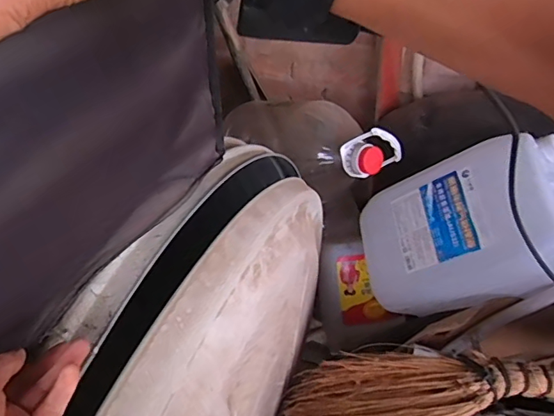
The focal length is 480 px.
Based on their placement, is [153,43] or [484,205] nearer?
[153,43]

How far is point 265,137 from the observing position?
51.63 inches

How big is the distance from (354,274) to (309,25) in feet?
3.036

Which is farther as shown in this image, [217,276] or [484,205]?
[484,205]

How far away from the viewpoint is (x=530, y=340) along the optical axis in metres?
0.908

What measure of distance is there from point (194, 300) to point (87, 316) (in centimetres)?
9.0

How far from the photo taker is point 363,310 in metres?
1.098

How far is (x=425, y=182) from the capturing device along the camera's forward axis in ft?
3.316

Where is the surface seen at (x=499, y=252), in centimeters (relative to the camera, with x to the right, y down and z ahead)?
(37.5, 7.3, 85.9)

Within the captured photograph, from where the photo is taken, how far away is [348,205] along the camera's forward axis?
4.347 ft

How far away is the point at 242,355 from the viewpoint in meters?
0.512

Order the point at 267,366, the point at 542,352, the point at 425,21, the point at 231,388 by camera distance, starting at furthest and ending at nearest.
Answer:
the point at 542,352 → the point at 267,366 → the point at 231,388 → the point at 425,21

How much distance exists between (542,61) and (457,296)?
2.581 ft

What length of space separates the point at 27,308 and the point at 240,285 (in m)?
0.219

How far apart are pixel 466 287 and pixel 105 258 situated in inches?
28.24

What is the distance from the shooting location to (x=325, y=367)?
0.741m

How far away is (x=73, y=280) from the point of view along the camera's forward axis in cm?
38.1

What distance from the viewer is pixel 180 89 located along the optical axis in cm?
39.1

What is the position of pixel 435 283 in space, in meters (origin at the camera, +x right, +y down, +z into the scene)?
(0.294, 0.139, 0.938)

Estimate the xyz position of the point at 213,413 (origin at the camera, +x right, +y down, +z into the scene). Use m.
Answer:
(-0.061, 0.191, 0.454)

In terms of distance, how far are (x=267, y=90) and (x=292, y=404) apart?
0.939 m

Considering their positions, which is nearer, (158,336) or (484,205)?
(158,336)

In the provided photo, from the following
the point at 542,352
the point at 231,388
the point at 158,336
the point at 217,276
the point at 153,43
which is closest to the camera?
the point at 153,43
